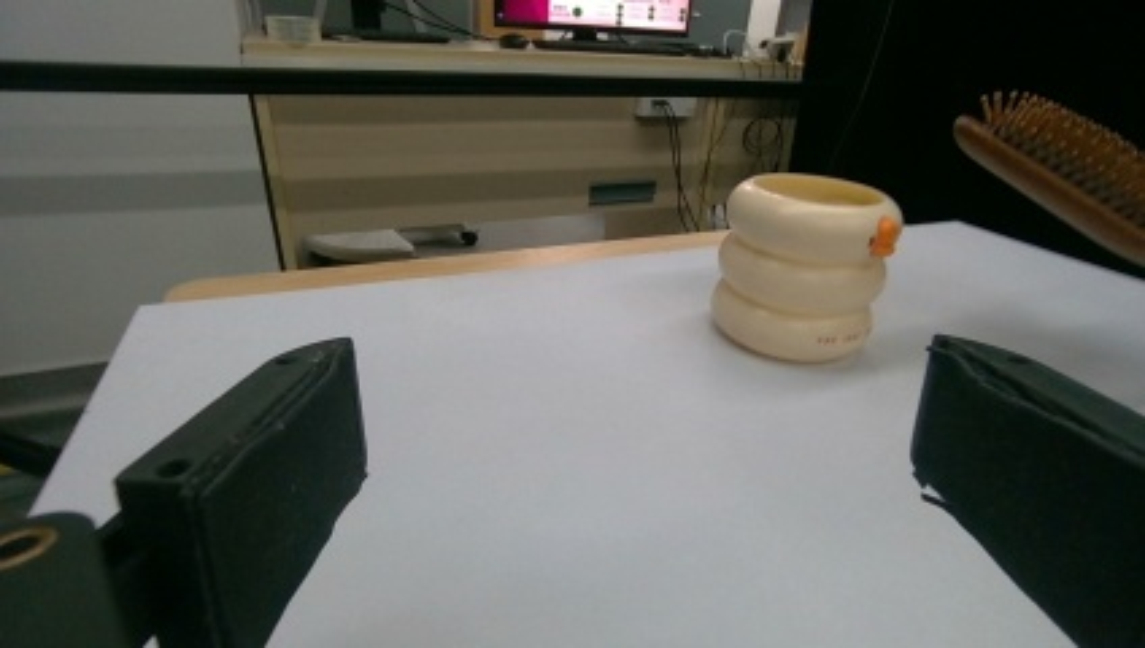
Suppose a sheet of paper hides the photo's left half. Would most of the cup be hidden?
No
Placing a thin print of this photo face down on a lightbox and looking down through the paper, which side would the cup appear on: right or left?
Left
